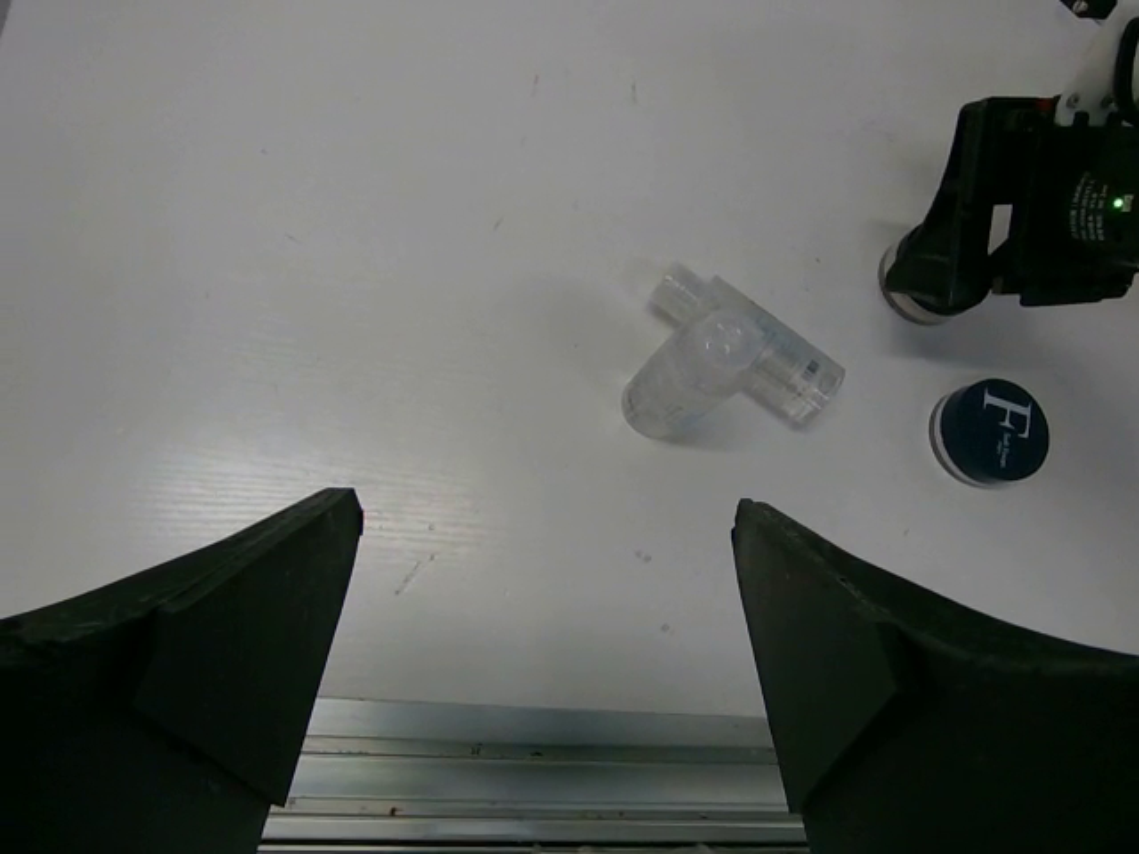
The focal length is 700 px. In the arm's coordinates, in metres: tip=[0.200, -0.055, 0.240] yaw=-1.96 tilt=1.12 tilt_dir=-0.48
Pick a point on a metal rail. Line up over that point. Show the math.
Metal rail: at (534, 783)
Going straight down, the gripper lands at: (481, 564)
Error right in the picture ≈ 0.033 m
Error up in the picture ≈ -0.114 m
Picture right, in the arm's axes = (cos(yaw), sin(yaw)) = (cos(-1.96), sin(-1.96)) = (-0.379, -0.925)
Picture up, in the arm's axes = (-sin(yaw), cos(yaw)) = (0.925, -0.379)
Move = error right × picture right + error up × picture up = 0.033 × (-0.379, -0.925) + (-0.114) × (0.925, -0.379) = (-0.118, 0.013) m
Goal = tip + move = (0.200, -0.055) + (-0.118, 0.013) = (0.082, -0.042) m
Distance to move = √((-0.118)² + 0.013²) = 0.119 m
Lined up before the move (within 0.02 m)? 0.119 ≥ 0.02, so no
